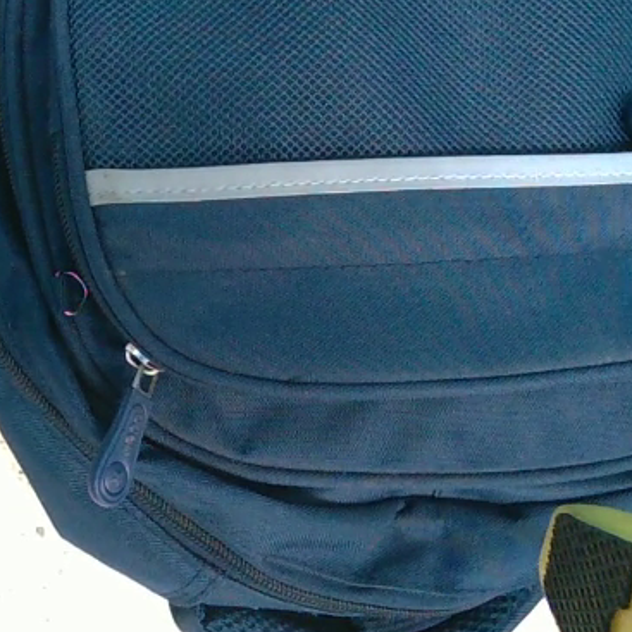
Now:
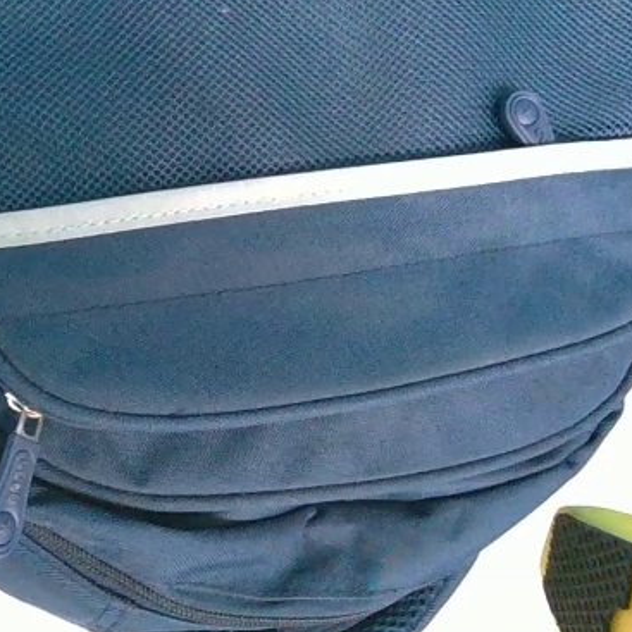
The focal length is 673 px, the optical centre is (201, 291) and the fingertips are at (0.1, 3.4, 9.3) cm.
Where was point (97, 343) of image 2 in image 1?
[221, 304]
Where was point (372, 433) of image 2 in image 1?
[478, 424]
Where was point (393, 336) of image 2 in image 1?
[511, 325]
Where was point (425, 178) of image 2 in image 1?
[550, 174]
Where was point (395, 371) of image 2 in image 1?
[510, 360]
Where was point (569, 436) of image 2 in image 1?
out of view
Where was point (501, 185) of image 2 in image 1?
[627, 187]
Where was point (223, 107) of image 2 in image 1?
[358, 87]
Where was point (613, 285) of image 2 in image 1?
out of view
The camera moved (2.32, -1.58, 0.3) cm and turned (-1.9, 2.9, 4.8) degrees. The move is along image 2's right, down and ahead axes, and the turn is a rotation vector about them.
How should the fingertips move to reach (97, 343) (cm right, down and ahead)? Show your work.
Match in image 1: (221, 304)
Lens distortion: small
With the camera's turn undone = (221, 304) rotated by (1.9, -2.9, -4.8) degrees = (187, 281)
Disparity in x = 187 − 97 = 90 px
Pixels from centre = 187 − 201 = -14 px
Depth = (focal length × move right − pixels from centre × move ahead) / disparity = (673 × 2.32 − (-14) × 0.3) / 90 = (1561.36 − (-4.2)) / 90 = 1565.56 / 90 = 17.4 cm
Right of the camera = (x − centre x) × depth / focal length = (97 − 201) × 17.4 / 673 = -2.7 cm
Down from the camera = (y − centre y) × depth / focal length = (343 − 291) × 17.4 / 673 = 1.3 cm
From the fingertips = (right, down, depth) − fingertips = (-2.7, 1.3, 17.4) − (0.1, 3.4, 9.3) = (-2.8, -2.1, 8.1) cm
Between the fingers? no
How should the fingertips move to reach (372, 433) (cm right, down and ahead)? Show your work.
Match in image 1: (478, 424)
Lens distortion: small
With the camera's turn undone = (478, 424) rotated by (1.9, -2.9, -4.8) degrees = (447, 377)
Disparity in x = 447 − 372 = 75 px
Pixels from centre = 447 − 201 = 246 px
Depth = (focal length × move right − pixels from centre × move ahead) / disparity = (673 × 2.32 − 246 × 0.3) / 75 = (1561.36 − 73.8) / 75 = 1487.56 / 75 = 19.8 cm
Right of the camera = (x − centre x) × depth / focal length = (372 − 201) × 19.8 / 673 = 5.0 cm
Down from the camera = (y − centre y) × depth / focal length = (433 − 291) × 19.8 / 673 = 4.2 cm
From the fingertips = (right, down, depth) − fingertips = (5.0, 4.2, 19.8) − (0.1, 3.4, 9.3) = (4.9, 0.8, 10.5) cm
Between the fingers? no
